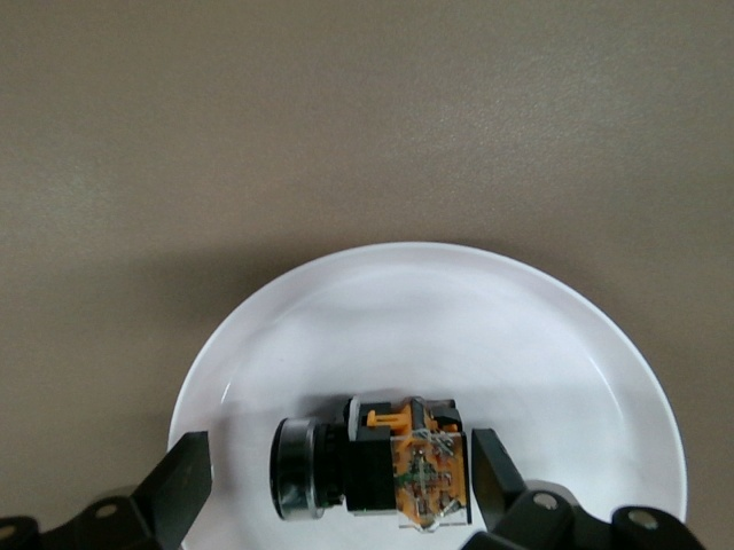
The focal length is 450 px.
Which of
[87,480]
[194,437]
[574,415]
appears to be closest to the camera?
[194,437]

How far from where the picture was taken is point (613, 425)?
0.162m

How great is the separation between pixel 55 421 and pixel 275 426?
0.101 metres

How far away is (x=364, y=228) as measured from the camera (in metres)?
0.166

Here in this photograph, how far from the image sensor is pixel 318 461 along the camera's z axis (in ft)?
0.498

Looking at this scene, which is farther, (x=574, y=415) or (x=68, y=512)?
(x=68, y=512)

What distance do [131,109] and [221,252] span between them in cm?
6.4

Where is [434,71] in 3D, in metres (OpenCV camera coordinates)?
(0.023, -0.072, 0.155)

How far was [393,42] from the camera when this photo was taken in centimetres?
15.5

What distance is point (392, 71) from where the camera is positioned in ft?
0.513

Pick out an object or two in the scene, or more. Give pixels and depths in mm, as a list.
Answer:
- orange switch (372, 470): 149 mm

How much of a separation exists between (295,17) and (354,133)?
46 mm

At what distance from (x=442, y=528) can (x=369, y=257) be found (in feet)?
0.380

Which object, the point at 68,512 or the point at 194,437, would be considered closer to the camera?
the point at 194,437

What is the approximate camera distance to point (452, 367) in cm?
16.7

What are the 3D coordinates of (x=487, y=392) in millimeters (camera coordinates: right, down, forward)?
(45, 44, 167)

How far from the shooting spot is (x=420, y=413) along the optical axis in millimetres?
160

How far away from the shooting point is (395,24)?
0.154 meters
